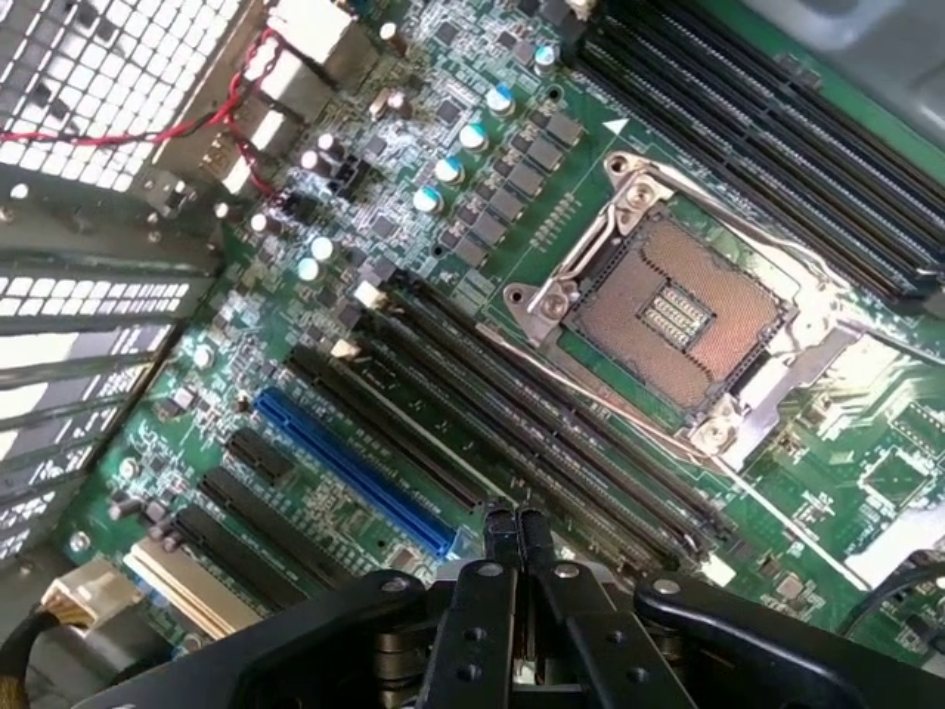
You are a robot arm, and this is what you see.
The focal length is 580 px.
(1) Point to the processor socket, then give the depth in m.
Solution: x=671, y=319, 0.20 m
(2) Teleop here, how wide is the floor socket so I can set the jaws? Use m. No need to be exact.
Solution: I can't tell, because I don't see any floor socket.
